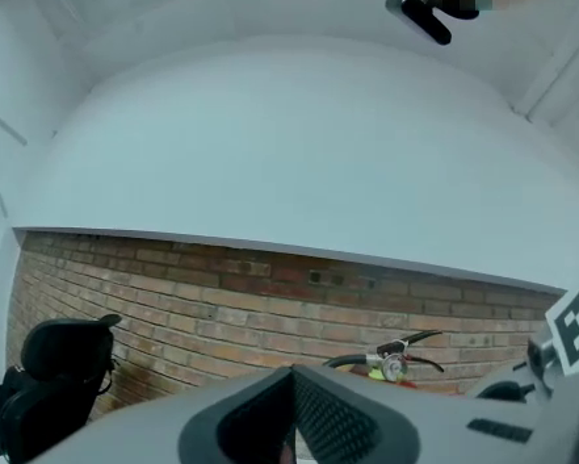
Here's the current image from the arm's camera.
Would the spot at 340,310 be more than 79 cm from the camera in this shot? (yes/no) no
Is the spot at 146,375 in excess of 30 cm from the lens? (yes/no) yes
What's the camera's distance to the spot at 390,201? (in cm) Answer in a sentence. The depth is 58 cm.
